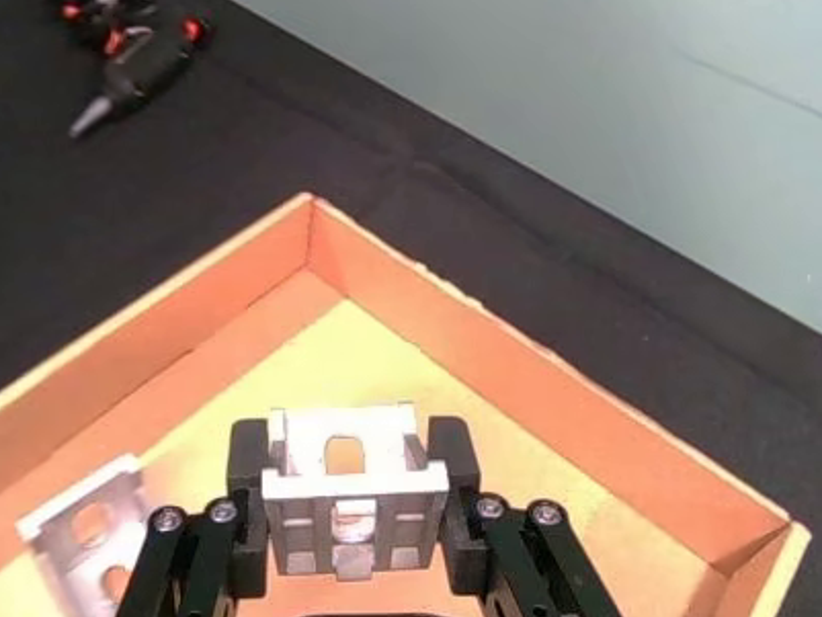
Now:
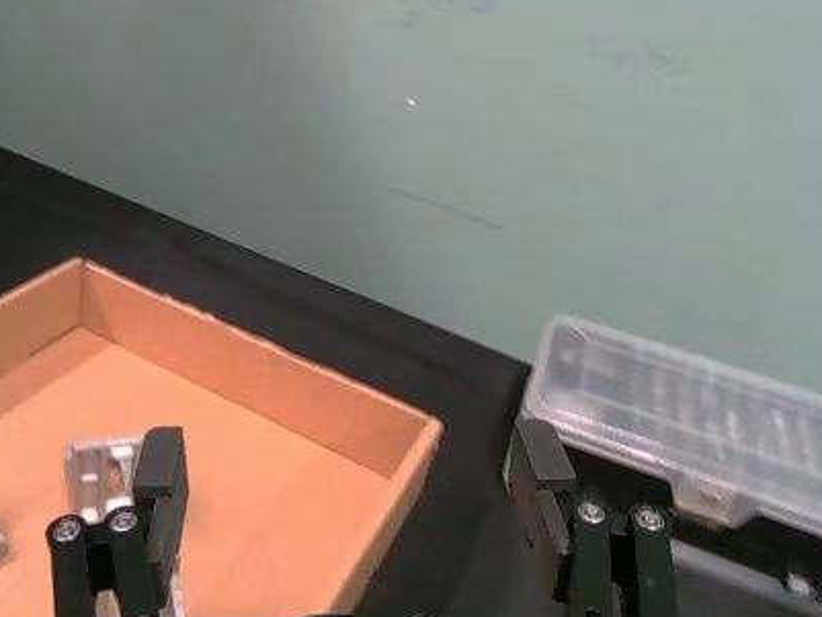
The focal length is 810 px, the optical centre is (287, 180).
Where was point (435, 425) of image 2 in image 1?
[801, 533]
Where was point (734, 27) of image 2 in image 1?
out of view
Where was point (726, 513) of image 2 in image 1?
out of view
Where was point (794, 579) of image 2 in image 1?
out of view
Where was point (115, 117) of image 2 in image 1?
out of view
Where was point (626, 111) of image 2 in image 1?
out of view
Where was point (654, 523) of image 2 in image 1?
on the gripper
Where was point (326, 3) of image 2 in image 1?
out of view
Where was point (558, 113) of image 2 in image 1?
out of view
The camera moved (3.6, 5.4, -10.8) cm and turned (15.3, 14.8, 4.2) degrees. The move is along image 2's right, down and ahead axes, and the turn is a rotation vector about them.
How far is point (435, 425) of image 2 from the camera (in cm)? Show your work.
Same point in image 1: (801, 533)
Lens distortion: small
With the camera's turn undone = (801, 533) rotated by (-15.3, -14.8, -4.2) degrees = (627, 725)
Shift in y = 725 - 425 = 300 px
Pixels from centre = 725 - 180 = 545 px
Depth = (focal length * move down - pixels from centre * move ahead) / shift = (810 * 5.4 - 545 * (-10.8)) / 300 = (4374 - (-5886)) / 300 = 10260 / 300 = 34.2 cm
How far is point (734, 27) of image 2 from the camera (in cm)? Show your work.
Same point in image 1: out of view, so can't triangulate
Depth: about 58.5 cm
